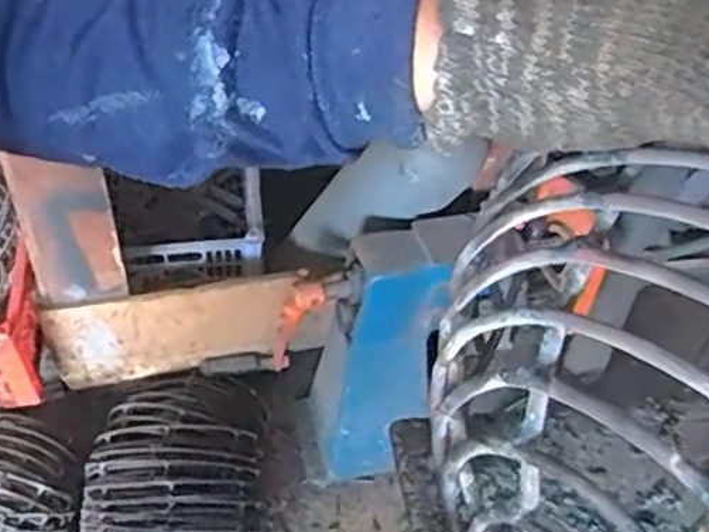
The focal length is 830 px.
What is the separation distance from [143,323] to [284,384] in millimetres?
263

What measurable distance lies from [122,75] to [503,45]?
0.128 m

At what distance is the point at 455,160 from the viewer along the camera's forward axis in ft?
3.496

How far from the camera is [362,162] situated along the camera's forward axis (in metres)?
1.187

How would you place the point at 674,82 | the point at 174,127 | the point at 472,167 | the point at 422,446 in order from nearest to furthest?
the point at 674,82 → the point at 174,127 → the point at 422,446 → the point at 472,167

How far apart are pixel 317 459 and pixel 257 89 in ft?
3.787

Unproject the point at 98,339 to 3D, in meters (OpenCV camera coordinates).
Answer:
(-0.397, 0.114, 1.286)

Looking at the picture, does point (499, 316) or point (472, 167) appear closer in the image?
point (499, 316)

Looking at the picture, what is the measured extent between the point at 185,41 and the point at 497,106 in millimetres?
107

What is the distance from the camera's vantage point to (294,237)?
4.554ft

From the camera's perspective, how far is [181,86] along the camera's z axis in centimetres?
28.1

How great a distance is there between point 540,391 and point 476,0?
0.118 metres

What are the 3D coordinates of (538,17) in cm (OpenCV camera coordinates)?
(5.4, -7.3, 24.2)

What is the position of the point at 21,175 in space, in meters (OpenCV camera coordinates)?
(-0.446, -0.121, 1.112)

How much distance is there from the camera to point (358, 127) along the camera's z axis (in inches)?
11.26

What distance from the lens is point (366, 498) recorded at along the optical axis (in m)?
1.324

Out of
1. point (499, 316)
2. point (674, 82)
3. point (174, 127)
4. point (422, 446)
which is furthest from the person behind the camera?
point (422, 446)

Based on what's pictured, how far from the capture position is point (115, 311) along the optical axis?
1261mm

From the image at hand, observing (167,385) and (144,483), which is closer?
(144,483)

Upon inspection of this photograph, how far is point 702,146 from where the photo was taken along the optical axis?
0.231 meters

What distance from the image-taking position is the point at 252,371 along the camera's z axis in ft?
4.564

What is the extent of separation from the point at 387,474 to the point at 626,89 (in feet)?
3.844

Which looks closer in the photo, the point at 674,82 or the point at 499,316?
the point at 674,82
